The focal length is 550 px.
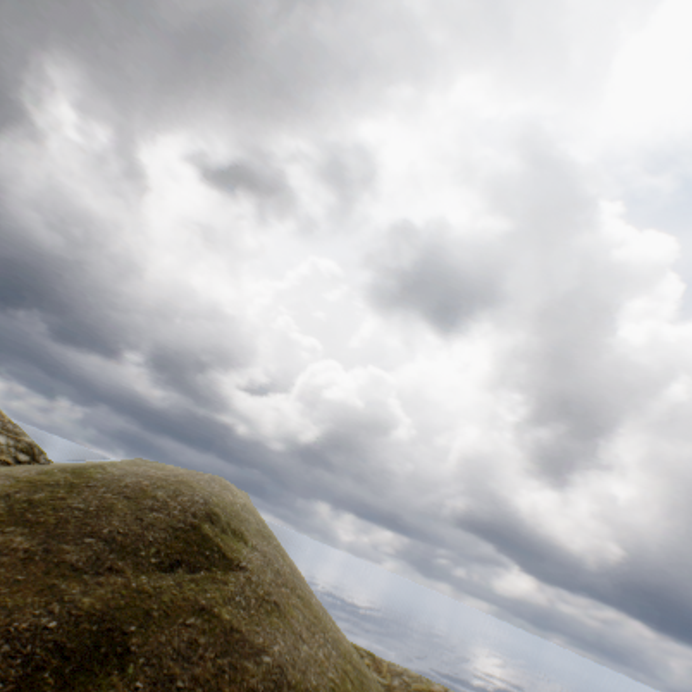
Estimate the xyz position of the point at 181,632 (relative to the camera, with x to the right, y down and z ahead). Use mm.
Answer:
(-2093, 3622, 6632)

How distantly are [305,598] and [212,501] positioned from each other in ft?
7.55

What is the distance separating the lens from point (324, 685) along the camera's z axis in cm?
734

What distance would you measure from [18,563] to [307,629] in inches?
166

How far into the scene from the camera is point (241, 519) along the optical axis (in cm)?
1004

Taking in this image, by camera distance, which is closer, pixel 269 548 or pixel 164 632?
pixel 164 632

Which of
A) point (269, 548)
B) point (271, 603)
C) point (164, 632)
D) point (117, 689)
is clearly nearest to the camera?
point (117, 689)

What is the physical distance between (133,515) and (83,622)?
7.32 feet

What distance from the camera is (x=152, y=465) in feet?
36.0

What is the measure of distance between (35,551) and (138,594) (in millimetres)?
1587

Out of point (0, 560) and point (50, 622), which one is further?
point (0, 560)

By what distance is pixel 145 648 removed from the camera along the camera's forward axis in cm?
623

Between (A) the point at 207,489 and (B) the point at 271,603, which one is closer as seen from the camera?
(B) the point at 271,603

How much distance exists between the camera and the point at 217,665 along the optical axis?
6.45 meters

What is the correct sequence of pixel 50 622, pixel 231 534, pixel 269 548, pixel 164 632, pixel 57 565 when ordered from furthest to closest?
pixel 269 548, pixel 231 534, pixel 57 565, pixel 164 632, pixel 50 622

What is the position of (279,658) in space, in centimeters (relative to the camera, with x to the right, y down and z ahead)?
(-91, 414, 705)

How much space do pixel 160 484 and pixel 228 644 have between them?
3.49 m

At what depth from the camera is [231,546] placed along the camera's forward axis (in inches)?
343

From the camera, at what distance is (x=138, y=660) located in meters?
6.06

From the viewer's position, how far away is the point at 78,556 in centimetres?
718

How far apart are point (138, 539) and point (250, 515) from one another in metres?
2.94

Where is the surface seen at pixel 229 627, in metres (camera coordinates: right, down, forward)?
(-1.57, 3.76, 7.06)

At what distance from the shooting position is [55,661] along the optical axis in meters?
5.69
